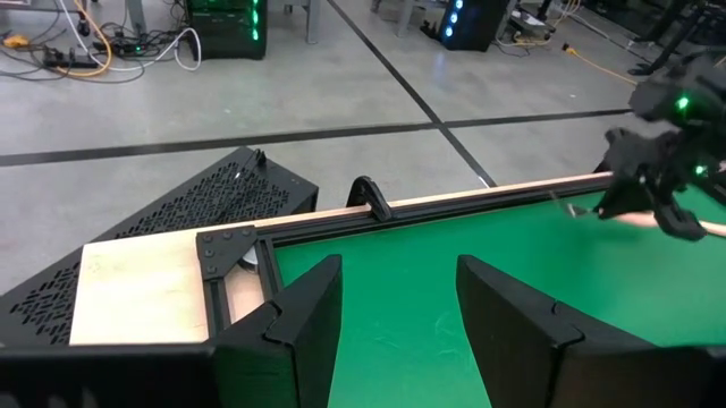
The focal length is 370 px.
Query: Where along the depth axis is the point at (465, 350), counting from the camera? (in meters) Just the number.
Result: 0.380
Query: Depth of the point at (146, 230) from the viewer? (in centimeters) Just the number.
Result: 71.5
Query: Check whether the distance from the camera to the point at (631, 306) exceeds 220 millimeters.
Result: Yes
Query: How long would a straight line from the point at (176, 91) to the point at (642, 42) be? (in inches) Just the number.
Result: 198.9
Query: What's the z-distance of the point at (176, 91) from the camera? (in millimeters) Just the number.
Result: 2057
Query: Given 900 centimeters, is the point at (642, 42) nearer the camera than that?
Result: Yes
